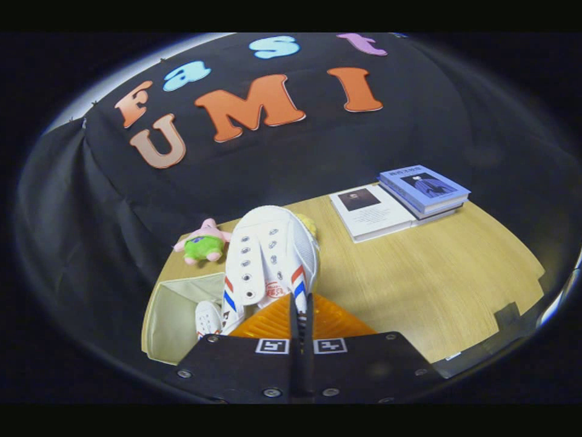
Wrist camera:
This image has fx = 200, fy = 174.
- Depth of the surface at (358,362) from the viewer in millimeters?
- 51 mm from the camera.
- Depth of the shoe at (271,258) from the viewer in millimeters?
- 157 mm from the camera.
- Depth of the box at (171,315) from the viewer in millimeters?
- 293 mm from the camera.
